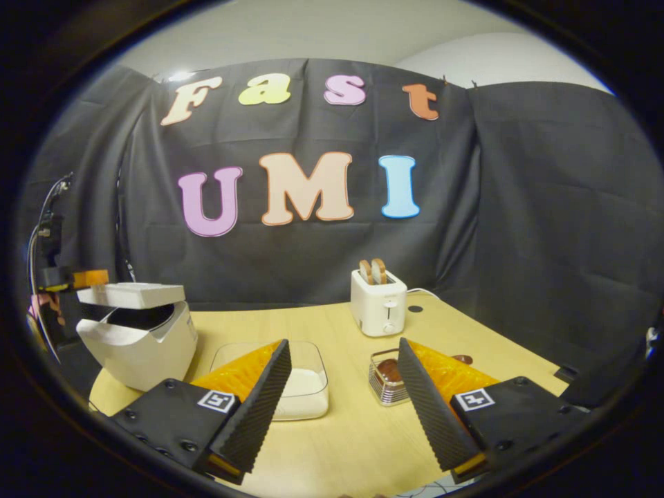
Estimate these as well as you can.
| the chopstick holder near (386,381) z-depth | 29.4 centimeters |
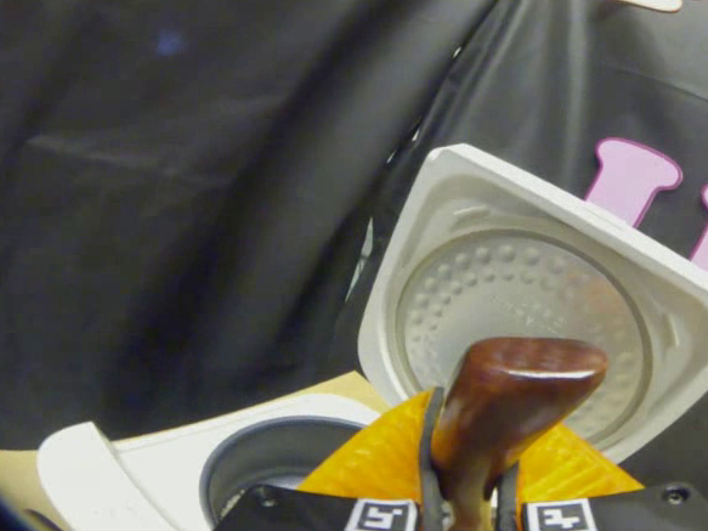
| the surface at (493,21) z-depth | 51.9 centimeters |
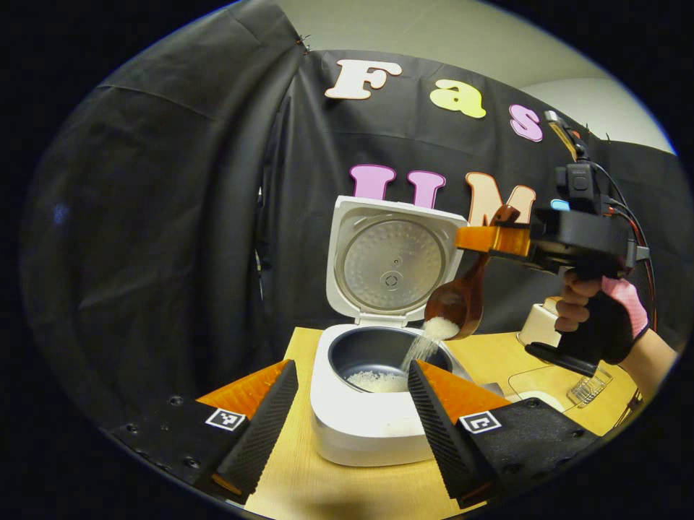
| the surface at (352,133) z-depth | 66.5 centimeters |
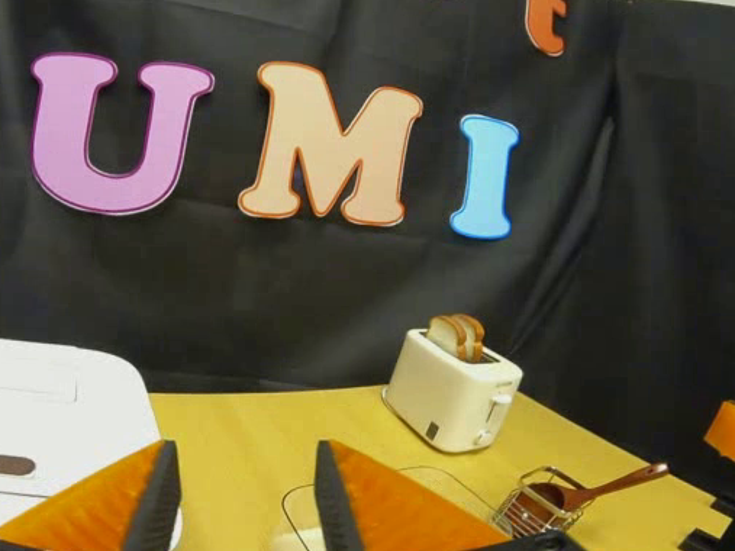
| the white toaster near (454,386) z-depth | 66.8 centimeters |
